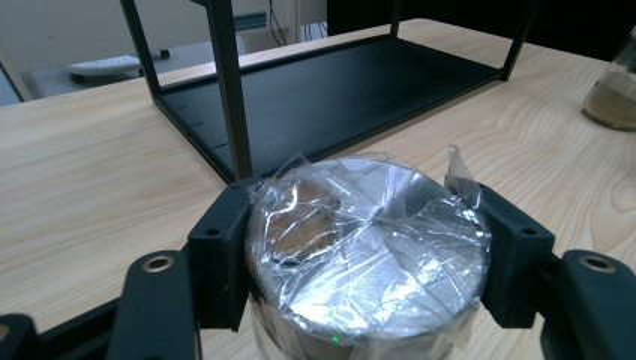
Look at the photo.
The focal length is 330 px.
Is pixel x=189, y=165 at a shallower depth than pixel x=375, y=33? Return a boolean. Answer: True
Is pixel x=137, y=170 at a shallower depth than pixel x=546, y=80? Return a boolean. Answer: True
Is pixel x=23, y=197 at a shallower depth than pixel x=195, y=122? Return a boolean. Answer: True
Camera distance of pixel x=95, y=149? Answer: It's roughly 11.5 inches from the lens.
